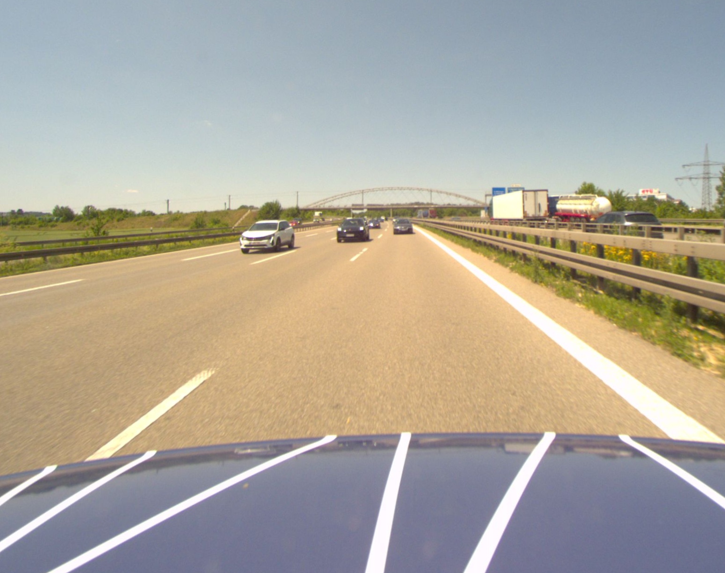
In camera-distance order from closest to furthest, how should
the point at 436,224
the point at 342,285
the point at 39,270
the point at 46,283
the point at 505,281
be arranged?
1. the point at 505,281
2. the point at 342,285
3. the point at 46,283
4. the point at 39,270
5. the point at 436,224

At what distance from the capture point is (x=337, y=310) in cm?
807

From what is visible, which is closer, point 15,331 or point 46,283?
point 15,331

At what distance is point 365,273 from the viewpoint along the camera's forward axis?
13.1 metres

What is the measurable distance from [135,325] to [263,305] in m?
2.14

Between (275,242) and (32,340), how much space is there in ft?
48.0

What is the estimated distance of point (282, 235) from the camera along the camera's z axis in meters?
22.7

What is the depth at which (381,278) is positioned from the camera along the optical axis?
11.8 metres

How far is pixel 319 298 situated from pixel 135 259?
16.7 m

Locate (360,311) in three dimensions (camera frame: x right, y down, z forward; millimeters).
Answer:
(20, 416, 7939)

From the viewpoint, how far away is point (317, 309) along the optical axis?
828cm

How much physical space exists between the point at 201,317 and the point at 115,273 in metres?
10.2

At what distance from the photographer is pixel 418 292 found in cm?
948

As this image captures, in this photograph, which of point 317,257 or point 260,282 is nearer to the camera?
point 260,282

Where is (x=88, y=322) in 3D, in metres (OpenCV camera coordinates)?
(-4.77, 0.56, 8.27)

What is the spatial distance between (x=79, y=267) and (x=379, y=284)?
1467 centimetres

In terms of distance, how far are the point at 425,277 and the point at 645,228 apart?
597cm

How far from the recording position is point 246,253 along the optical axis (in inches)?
868

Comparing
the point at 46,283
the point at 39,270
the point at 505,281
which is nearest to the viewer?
the point at 505,281

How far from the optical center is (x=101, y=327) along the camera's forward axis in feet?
25.5

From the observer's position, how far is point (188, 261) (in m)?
19.5

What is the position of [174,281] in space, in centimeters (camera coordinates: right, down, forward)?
(-547, -23, 1338)

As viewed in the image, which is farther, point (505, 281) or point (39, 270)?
point (39, 270)
